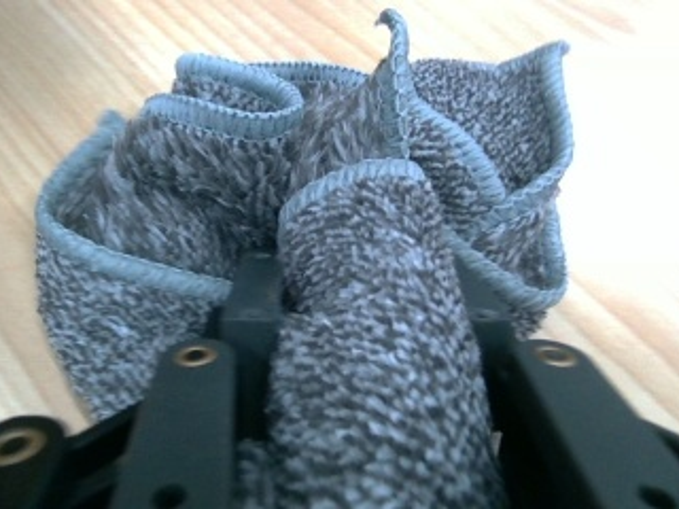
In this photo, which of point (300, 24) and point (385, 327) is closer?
point (385, 327)

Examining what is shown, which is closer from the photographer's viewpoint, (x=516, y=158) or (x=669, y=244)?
(x=516, y=158)

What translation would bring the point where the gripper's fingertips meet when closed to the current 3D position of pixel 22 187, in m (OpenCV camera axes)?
(-0.083, -0.024, 0.001)

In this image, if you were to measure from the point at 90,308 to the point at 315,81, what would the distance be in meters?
0.075

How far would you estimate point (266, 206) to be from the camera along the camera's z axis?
0.336ft

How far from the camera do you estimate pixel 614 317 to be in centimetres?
13.6

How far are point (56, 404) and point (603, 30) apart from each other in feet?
0.733

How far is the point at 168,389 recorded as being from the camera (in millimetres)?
61

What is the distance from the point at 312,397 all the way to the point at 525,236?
0.220 ft

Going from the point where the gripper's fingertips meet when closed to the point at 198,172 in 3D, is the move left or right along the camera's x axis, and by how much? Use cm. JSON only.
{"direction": "left", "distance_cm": 3.2}

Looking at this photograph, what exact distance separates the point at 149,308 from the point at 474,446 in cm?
6.3

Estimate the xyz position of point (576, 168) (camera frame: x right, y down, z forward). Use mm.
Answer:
(77, -28, 156)

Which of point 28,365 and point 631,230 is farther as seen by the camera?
point 631,230

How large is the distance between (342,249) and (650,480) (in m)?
0.049

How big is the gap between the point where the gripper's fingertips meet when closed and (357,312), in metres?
0.044

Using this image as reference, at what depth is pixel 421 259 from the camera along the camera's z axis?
0.076 meters

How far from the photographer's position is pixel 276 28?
153mm

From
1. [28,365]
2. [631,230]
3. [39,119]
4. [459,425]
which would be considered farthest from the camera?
[631,230]

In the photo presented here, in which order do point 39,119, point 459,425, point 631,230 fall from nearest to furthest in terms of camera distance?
point 459,425 → point 39,119 → point 631,230

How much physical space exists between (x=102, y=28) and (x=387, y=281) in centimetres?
12.9

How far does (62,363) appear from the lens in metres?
0.088

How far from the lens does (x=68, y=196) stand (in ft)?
0.318

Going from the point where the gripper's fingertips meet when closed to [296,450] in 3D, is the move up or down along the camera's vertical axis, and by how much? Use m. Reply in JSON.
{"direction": "down", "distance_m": 0.018}

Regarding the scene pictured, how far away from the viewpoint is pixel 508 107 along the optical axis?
112 millimetres

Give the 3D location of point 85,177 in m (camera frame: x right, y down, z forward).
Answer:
(-0.057, -0.017, 0.100)

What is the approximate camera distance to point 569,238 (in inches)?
5.65

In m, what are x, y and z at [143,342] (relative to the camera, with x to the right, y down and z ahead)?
(-0.039, 0.017, 0.089)
